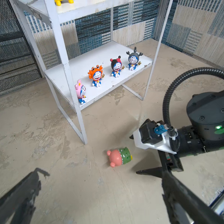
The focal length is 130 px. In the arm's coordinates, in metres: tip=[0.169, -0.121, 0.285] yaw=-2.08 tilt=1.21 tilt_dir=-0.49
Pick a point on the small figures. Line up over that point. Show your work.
Small figures: at (96, 75)
Where the gripper would land: (106, 215)
Offset right in the image ~ -0.013 m
Offset up in the image ~ 0.236 m
Image right, in the arm's axes = (cos(yaw), sin(yaw)) = (cos(-2.08), sin(-2.08)) = (-0.487, -0.873)
Image up, in the arm's axes = (-sin(yaw), cos(yaw)) = (0.873, -0.487)
Move = offset right * image right + offset up * image up = -0.013 * (-0.487, -0.873) + 0.236 * (0.873, -0.487) = (0.212, -0.104) m
New position = tip + move = (0.169, -0.121) + (0.212, -0.104) = (0.381, -0.225) m
Distance to move = sqrt(0.212**2 + (-0.104)**2) = 0.236 m
Lined up to begin with (within 0.02 m)? 0.236 >= 0.02, so no
